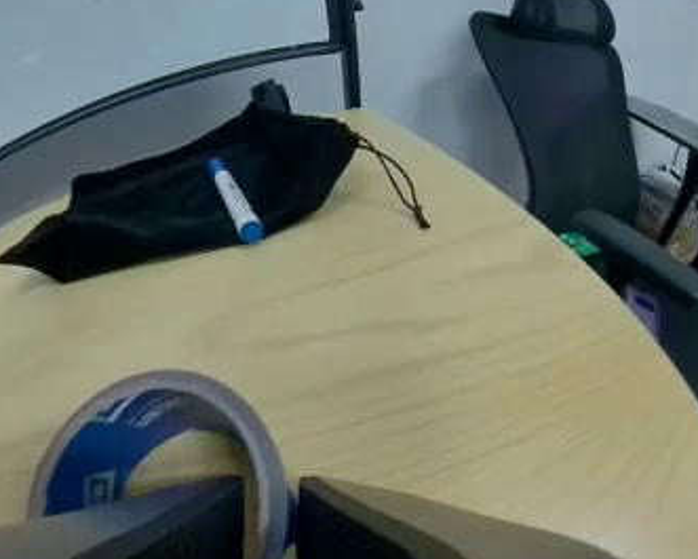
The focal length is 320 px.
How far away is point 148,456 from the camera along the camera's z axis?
0.332 ft

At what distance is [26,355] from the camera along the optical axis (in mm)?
148

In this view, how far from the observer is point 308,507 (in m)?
0.081

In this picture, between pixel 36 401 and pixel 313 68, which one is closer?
pixel 36 401

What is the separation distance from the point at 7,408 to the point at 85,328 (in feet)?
0.261

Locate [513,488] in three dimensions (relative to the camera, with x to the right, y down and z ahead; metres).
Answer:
(0.063, 0.072, 0.098)

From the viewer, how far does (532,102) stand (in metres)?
0.596

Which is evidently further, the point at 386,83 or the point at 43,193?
the point at 386,83

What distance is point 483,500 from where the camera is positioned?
10.5 centimetres

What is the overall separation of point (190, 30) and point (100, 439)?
580mm

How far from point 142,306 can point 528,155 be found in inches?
29.21

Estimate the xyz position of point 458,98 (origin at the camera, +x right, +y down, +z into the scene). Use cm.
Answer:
(33.1, -52.5, 88.5)

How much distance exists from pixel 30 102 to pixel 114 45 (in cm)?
16.7

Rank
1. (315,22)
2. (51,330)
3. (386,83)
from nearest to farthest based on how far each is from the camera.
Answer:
(51,330) → (315,22) → (386,83)

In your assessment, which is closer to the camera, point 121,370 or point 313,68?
point 121,370

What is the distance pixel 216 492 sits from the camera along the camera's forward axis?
0.075 metres

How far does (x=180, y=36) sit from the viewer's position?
40.3cm

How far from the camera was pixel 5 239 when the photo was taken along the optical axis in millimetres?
277

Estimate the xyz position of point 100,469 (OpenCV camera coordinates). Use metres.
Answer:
(-0.097, 0.076, 0.089)

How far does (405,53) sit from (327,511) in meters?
0.940

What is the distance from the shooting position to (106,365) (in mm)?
141

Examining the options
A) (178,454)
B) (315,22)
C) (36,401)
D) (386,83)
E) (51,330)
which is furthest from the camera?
(386,83)

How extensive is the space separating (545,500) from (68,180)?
90.1cm
